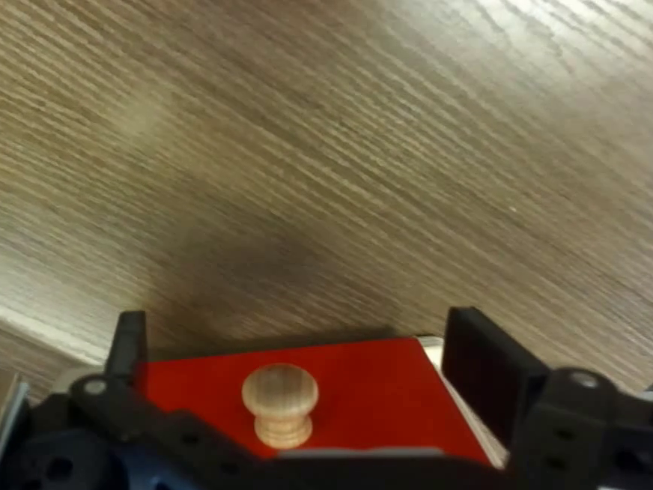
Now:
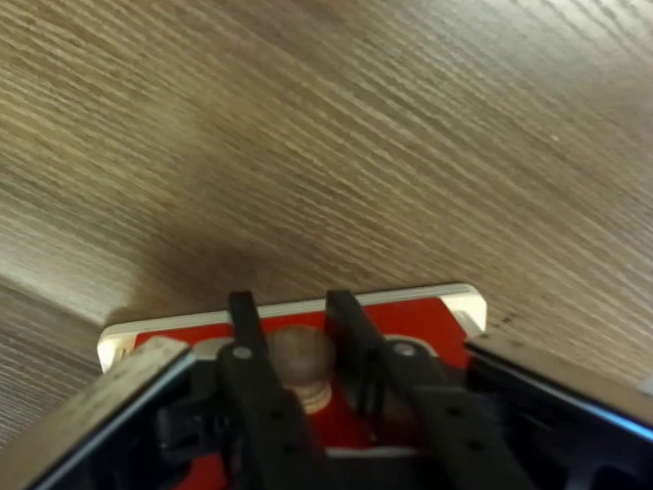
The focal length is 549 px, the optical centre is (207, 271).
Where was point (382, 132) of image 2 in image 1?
[357, 202]
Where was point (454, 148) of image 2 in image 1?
[422, 217]
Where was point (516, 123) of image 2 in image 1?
[477, 195]
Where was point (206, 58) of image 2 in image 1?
[198, 136]
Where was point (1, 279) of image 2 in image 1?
[8, 327]
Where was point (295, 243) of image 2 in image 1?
[279, 297]
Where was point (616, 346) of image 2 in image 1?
hidden
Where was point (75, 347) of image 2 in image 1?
hidden
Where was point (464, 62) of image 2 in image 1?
[430, 143]
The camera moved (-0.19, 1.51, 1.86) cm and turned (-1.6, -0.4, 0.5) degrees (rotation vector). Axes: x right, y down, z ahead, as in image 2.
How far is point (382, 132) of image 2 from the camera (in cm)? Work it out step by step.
Match in image 1: (357, 202)
Lens distortion: small
Without the rotation = (357, 202) rotated by (1.6, 0.4, -0.5) degrees = (361, 185)
Parallax in y = 185 − 132 = 53 px
Pixels from centre = 185 − 271 = -86 px
Depth = (focal length × move down − pixels from centre × move ahead) / parallax = (549 × 1.51 − (-86) × 1.86) / 53 = (828.99 − (-159.96)) / 53 = 988.95 / 53 = 18.7 cm
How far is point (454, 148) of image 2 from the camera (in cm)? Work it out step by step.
Match in image 1: (422, 217)
Lens distortion: small
Without the rotation = (422, 217) rotated by (1.6, 0.4, -0.5) degrees = (427, 199)
Parallax in y = 199 − 148 = 51 px
Pixels from centre = 199 − 271 = -72 px
Depth = (focal length × move down − pixels from centre × move ahead) / parallax = (549 × 1.51 − (-72) × 1.86) / 51 = (828.99 − (-133.92)) / 51 = 962.91 / 51 = 18.9 cm
